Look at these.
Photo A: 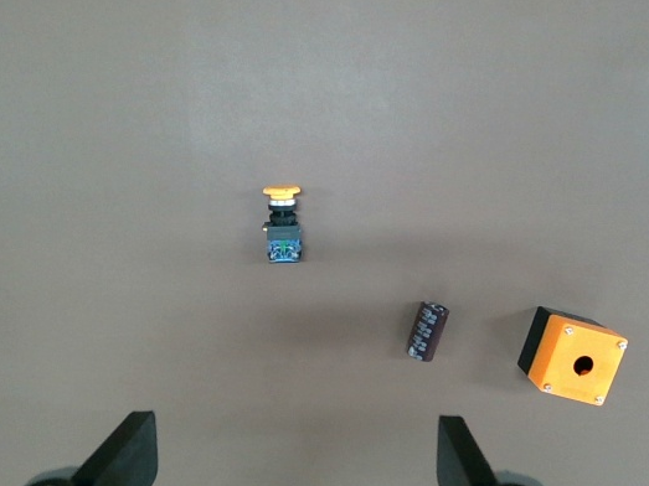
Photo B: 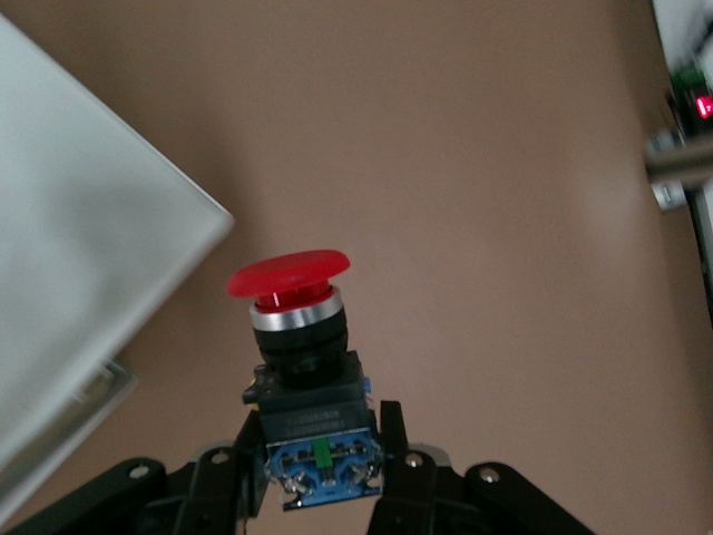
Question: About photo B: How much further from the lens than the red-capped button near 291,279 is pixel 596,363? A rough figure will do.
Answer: Roughly 34 centimeters.

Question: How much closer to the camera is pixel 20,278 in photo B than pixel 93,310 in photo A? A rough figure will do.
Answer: 29 centimeters.

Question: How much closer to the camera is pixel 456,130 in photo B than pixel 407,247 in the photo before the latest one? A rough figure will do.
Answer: 10 centimeters.

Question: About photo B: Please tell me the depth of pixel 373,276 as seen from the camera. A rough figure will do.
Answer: Roughly 43 centimeters.

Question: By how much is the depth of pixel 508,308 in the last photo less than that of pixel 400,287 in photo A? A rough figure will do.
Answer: 9 centimeters.

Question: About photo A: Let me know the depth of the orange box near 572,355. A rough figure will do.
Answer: Roughly 49 centimeters.

